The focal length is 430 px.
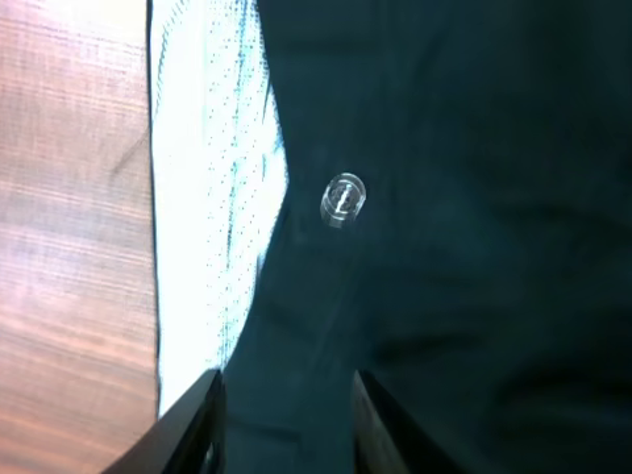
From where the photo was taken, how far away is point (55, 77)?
0.158 meters

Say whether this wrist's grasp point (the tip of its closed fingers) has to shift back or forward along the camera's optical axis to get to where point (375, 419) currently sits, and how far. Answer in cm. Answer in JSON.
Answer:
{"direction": "back", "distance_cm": 2.5}

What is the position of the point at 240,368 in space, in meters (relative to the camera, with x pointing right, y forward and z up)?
(-0.037, 0.203, -0.063)

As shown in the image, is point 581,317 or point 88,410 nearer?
point 581,317

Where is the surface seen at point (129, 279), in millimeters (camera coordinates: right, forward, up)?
(-85, 189, -19)

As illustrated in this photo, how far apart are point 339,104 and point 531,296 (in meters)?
0.108

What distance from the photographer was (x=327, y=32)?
151 millimetres

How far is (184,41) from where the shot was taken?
6.03 inches

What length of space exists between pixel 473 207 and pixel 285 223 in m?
0.074

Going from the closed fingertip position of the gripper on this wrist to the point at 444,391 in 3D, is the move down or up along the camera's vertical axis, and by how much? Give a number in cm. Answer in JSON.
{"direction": "down", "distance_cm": 3.5}

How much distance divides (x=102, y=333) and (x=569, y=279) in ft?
0.680

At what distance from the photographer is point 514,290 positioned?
17.5cm

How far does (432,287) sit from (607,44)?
0.105 meters

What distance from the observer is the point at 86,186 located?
173 mm

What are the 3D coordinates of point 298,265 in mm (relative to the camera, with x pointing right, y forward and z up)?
(-8, 181, -12)

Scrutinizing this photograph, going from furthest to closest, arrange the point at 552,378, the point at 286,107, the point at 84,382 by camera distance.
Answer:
the point at 84,382
the point at 552,378
the point at 286,107

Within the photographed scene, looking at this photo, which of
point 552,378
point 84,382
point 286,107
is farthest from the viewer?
point 84,382

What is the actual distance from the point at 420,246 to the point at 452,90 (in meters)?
0.059

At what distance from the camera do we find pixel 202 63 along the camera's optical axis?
15.6 centimetres

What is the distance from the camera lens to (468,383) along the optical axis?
0.628ft

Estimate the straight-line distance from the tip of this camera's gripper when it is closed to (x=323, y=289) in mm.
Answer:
89

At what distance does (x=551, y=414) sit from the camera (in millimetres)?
196

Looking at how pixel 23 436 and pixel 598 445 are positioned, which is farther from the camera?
pixel 23 436

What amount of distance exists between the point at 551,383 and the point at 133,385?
0.645ft

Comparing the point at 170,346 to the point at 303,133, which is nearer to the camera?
the point at 303,133

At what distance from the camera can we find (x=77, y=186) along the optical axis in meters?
0.173

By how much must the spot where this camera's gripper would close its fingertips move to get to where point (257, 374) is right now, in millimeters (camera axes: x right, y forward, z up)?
(-22, 107, -32)
